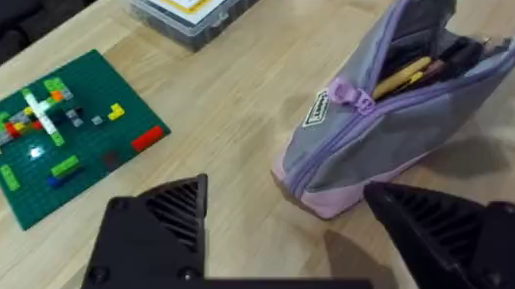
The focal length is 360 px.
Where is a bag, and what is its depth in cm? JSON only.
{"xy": [362, 136], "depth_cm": 25.0}
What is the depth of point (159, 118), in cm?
36.8
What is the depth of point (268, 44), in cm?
41.5
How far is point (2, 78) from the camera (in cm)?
41.9
